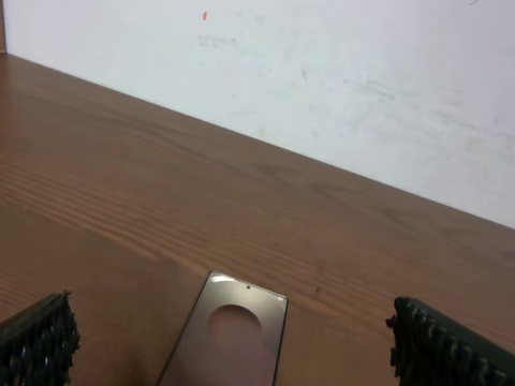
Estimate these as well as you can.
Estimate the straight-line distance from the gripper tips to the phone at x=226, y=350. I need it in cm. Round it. 19 cm.
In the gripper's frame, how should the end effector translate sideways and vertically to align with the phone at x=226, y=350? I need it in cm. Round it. Left: 1 cm, then down: 15 cm.
